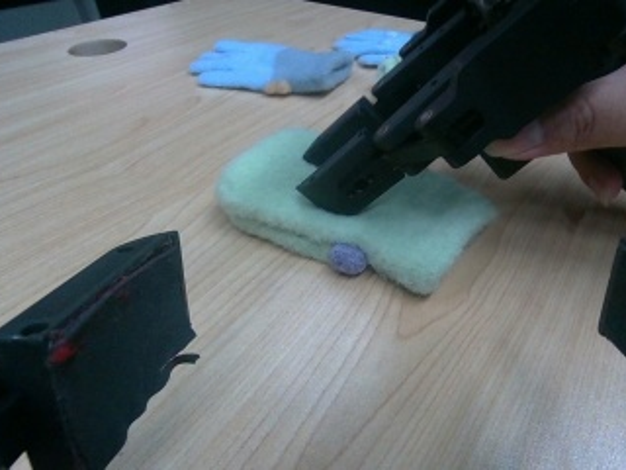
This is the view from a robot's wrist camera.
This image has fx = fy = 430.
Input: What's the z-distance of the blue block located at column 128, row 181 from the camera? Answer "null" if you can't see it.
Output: null
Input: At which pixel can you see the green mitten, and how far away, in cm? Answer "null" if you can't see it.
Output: column 409, row 226, 17 centimetres
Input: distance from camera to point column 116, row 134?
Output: Roughly 28 centimetres.
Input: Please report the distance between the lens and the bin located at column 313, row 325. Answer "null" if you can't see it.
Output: null
